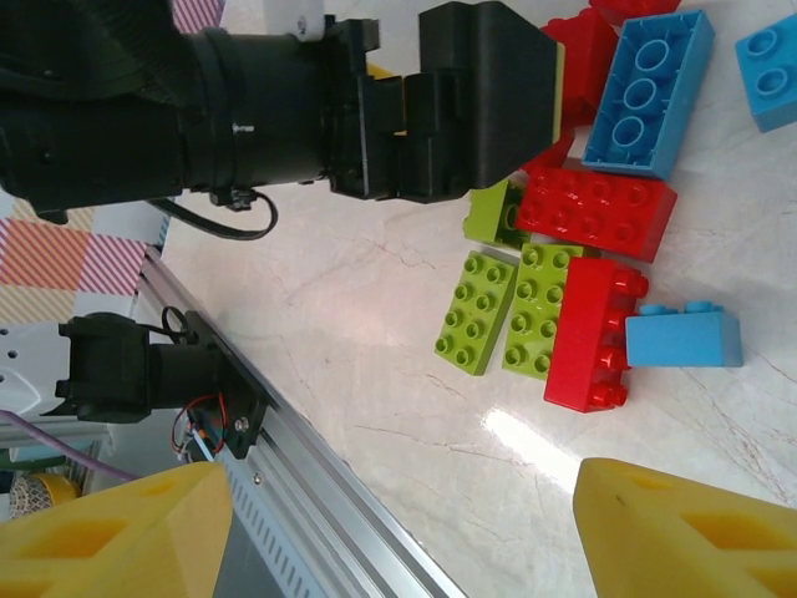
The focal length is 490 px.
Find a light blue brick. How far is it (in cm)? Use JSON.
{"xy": [663, 55], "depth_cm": 20.5}
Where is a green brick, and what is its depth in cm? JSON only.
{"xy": [482, 295], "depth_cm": 26.2}
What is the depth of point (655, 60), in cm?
20.7
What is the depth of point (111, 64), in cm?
12.4
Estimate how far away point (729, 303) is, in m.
0.192
